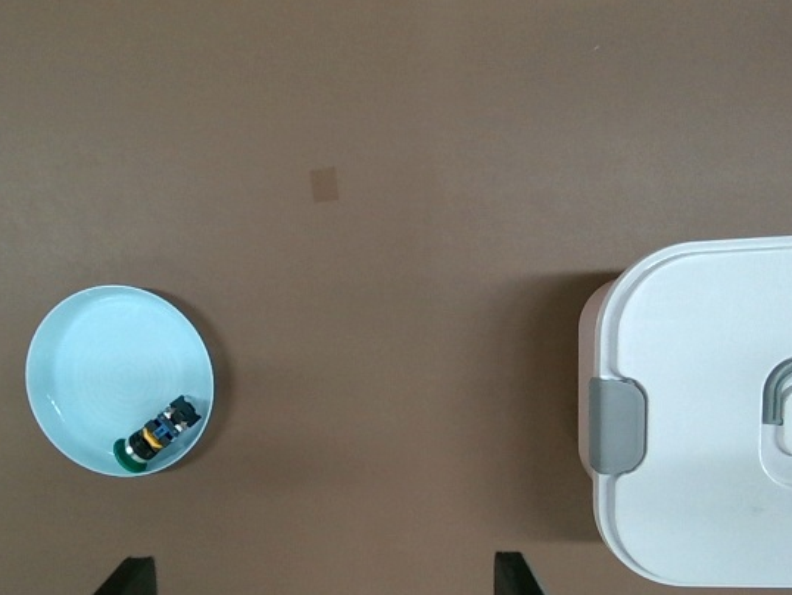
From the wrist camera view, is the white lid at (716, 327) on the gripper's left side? no
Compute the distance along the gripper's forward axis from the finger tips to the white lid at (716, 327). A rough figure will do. roughly 8 in
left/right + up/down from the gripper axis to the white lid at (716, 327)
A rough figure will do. right 9 in and up 2 in
